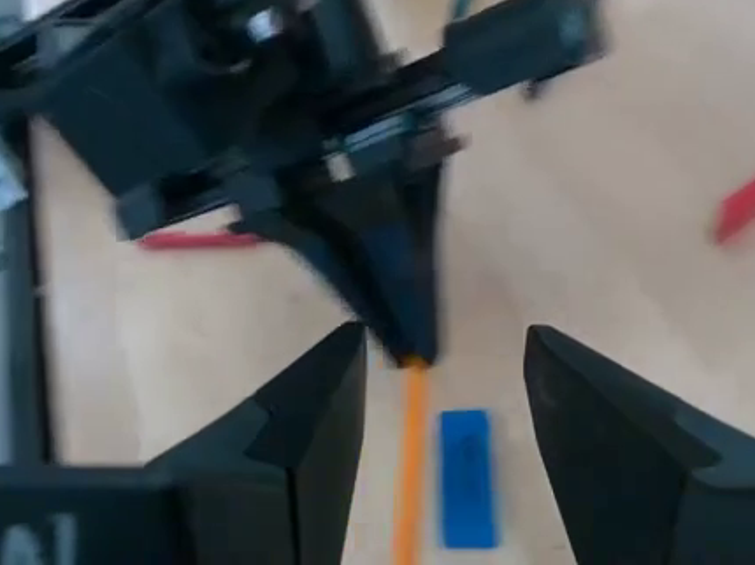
(1) left/right + up/down from the tool axis to the pencil near [409, 462]
Solution: Left: 0.005 meters; down: 0.110 meters
(2) What forward advance puts the fingertips level with the pencil near [409, 462]?
Solution: 0.092 meters
